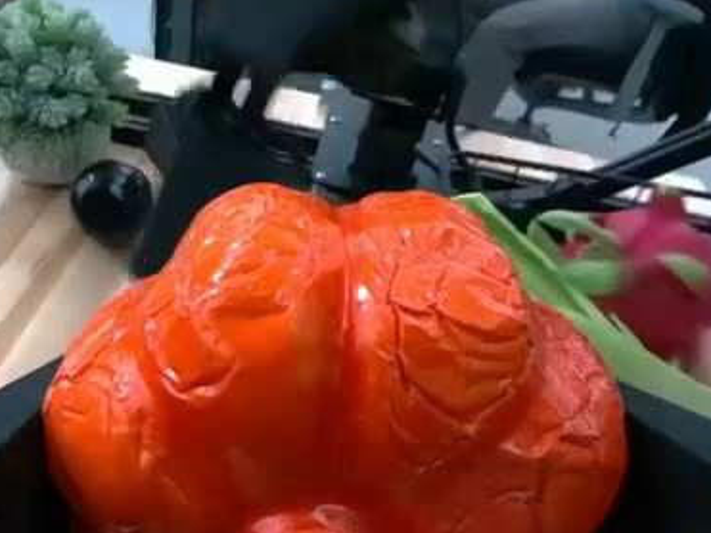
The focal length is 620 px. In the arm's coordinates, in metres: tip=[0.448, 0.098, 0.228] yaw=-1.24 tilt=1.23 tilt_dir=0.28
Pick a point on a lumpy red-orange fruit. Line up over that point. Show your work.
Lumpy red-orange fruit: at (345, 382)
Going straight down, the gripper lands at: (327, 379)
Error right in the image ≈ -0.006 m, ignoring height (the point only appears right of the landing spot because of the viewpoint)
Error up in the image ≈ -0.027 m
Image right, in the arm's axes = (cos(yaw), sin(yaw)) = (cos(-1.24), sin(-1.24)) = (0.325, -0.946)
Image up, in the arm's axes = (-sin(yaw), cos(yaw)) = (0.946, 0.325)
Move = error right × image right + error up × image up = -0.006 × (0.325, -0.946) + (-0.027) × (0.946, 0.325) = (-0.027, -0.003) m
Goal = tip + move = (0.448, 0.098) + (-0.027, -0.003) = (0.421, 0.095) m
Length of the move = √((-0.027)² + (-0.003)²) = 0.027 m
Lined up to begin with (within 0.02 m)? 0.027 ≥ 0.02, so no
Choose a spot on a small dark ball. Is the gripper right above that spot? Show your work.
Small dark ball: at (114, 200)
Going straight down, the gripper lands at: (327, 379)
Error right in the image ≈ -0.104 m
Error up in the image ≈ 0.307 m
Image right, in the arm's axes = (cos(yaw), sin(yaw)) = (cos(-1.24), sin(-1.24)) = (0.325, -0.946)
Image up, in the arm's axes = (-sin(yaw), cos(yaw)) = (0.946, 0.325)
Move = error right × image right + error up × image up = -0.104 × (0.325, -0.946) + 0.307 × (0.946, 0.325) = (0.257, 0.198) m
Goal = tip + move = (0.448, 0.098) + (0.257, 0.198) = (0.705, 0.296) m
Length of the move = √(0.257² + 0.198²) = 0.324 m
Lined up (within 0.02 m)? 0.324 ≥ 0.02, so no
